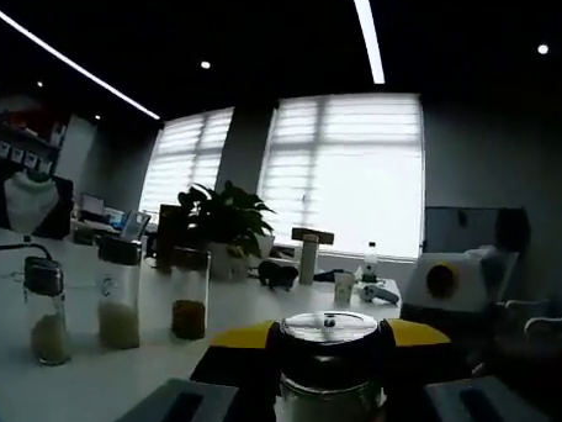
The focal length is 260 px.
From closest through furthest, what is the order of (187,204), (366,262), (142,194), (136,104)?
(187,204) → (366,262) → (136,104) → (142,194)

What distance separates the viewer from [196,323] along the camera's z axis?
1.027 ft

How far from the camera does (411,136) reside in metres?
2.231

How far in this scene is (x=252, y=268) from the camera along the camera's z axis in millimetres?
1154

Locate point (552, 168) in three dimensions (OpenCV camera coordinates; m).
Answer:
(2.472, -0.406, 1.371)

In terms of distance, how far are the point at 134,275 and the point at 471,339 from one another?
0.317m

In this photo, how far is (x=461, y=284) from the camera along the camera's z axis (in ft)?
0.480

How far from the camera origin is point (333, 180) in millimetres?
2498

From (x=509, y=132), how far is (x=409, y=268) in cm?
167.1

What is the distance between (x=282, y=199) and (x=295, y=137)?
2.328 feet

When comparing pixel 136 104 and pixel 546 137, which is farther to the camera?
pixel 136 104

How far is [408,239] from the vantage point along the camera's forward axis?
81.15 inches

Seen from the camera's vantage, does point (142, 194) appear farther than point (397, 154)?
Yes

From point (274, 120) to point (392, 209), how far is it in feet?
5.617

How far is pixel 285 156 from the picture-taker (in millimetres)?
2802

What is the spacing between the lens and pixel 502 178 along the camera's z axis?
65.31 inches

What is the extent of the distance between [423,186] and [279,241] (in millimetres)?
1490

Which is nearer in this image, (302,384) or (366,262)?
(302,384)

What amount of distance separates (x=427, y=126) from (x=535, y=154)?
116.9cm

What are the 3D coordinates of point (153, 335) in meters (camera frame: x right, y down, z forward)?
(-0.177, 0.160, 0.287)

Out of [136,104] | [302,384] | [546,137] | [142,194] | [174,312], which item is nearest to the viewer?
[302,384]

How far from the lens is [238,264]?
0.928 metres

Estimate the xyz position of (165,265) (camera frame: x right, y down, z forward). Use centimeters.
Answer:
(-46.5, 21.2, 94.5)
